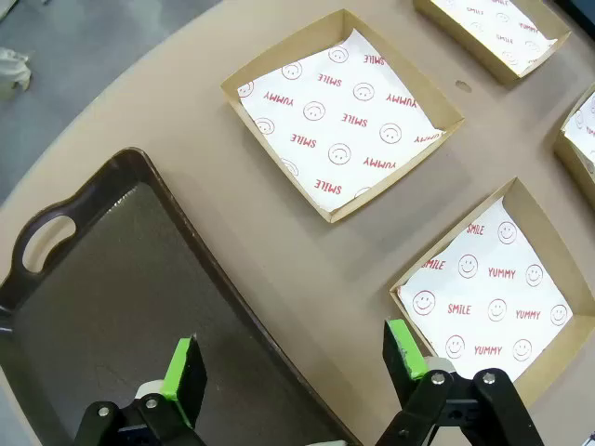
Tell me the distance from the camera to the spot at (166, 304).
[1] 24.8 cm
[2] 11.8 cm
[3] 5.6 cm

1

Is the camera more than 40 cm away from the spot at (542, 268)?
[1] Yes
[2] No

2

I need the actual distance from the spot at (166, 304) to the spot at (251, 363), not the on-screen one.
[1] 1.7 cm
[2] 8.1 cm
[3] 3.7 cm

2

